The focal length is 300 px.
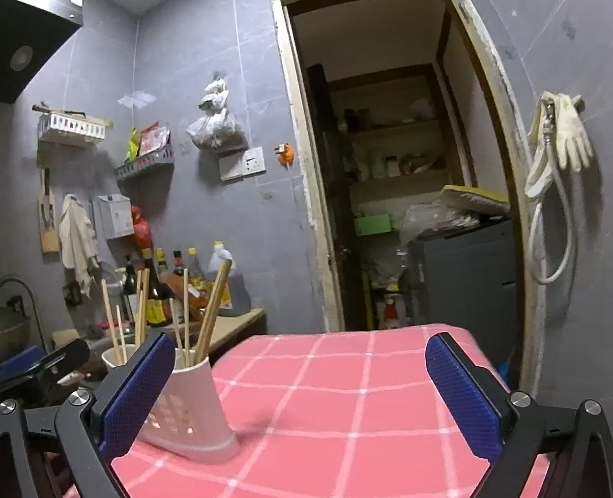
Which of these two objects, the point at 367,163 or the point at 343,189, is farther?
the point at 367,163

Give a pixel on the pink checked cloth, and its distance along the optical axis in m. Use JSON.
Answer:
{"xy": [348, 409], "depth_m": 0.363}

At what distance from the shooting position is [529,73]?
0.687m

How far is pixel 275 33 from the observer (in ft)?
3.078

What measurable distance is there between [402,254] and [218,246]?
147.0 centimetres

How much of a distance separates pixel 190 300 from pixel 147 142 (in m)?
0.653

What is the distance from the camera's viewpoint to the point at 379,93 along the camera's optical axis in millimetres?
2091

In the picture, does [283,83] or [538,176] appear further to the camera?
[283,83]

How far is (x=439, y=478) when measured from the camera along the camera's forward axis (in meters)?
0.203

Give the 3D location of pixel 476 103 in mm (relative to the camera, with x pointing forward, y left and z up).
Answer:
(1356, -960, 809)

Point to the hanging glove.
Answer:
(569, 134)

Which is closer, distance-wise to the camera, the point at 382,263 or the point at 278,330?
the point at 278,330

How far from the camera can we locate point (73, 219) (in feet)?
2.657

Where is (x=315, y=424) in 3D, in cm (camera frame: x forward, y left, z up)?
(34.0, -1.3, -22.5)

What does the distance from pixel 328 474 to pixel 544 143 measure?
912 millimetres

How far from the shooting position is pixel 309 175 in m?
0.971

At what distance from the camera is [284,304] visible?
1.025m

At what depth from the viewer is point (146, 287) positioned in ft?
1.317

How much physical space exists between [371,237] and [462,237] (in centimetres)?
100.6
